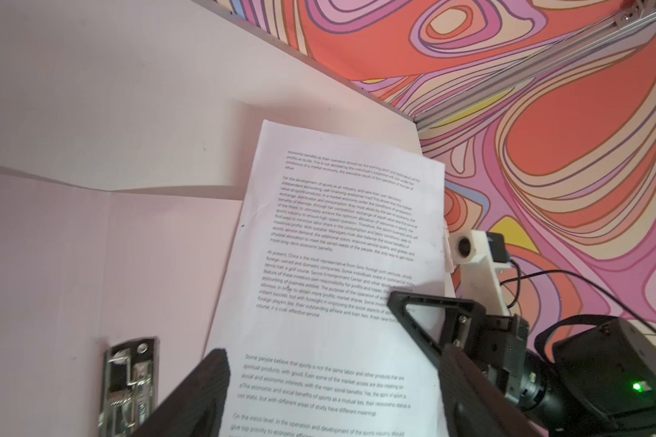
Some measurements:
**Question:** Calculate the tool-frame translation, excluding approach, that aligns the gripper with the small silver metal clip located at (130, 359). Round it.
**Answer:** left by 14 centimeters and down by 9 centimeters

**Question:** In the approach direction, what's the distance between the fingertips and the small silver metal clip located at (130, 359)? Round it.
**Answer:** around 7 centimeters

